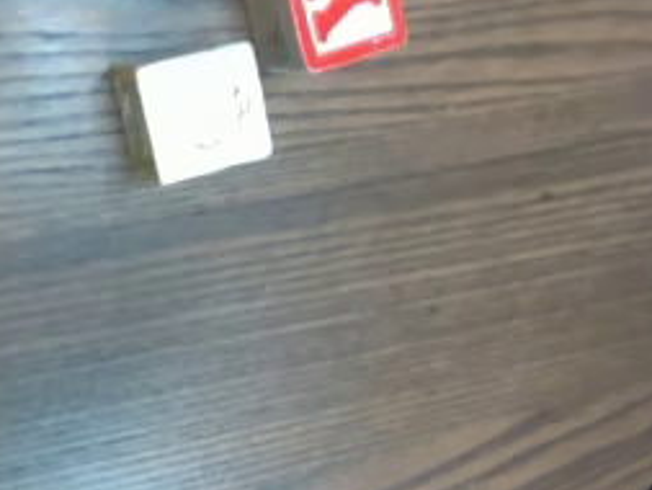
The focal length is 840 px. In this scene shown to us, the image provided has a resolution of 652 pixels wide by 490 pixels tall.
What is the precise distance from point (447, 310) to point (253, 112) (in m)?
0.108

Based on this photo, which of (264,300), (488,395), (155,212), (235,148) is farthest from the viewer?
(488,395)

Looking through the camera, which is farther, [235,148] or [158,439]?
[158,439]

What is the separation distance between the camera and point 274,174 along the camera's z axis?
247 millimetres

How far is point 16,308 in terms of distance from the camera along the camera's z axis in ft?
0.724

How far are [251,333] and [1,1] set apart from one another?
4.68 inches

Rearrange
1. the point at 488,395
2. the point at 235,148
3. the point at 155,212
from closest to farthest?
1. the point at 235,148
2. the point at 155,212
3. the point at 488,395

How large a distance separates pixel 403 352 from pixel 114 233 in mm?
104

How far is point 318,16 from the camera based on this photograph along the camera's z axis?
0.212 metres

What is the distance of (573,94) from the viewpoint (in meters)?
0.290

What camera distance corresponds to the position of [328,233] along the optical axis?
259mm

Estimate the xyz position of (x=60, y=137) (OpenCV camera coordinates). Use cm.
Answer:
(-7.2, -2.9, 21.8)

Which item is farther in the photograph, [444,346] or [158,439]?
[444,346]

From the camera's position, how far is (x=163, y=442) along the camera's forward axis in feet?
0.812

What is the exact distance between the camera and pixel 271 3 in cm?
21.8

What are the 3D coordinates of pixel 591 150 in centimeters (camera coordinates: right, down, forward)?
(8.7, -3.2, 29.7)

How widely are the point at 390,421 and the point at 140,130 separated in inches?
5.19

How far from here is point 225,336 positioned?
250 mm

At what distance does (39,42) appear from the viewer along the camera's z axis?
211 mm

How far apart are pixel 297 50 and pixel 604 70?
126mm

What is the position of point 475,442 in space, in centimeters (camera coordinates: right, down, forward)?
(4.9, 6.7, 29.9)

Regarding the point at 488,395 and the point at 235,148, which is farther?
the point at 488,395

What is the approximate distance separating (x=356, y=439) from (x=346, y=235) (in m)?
0.068
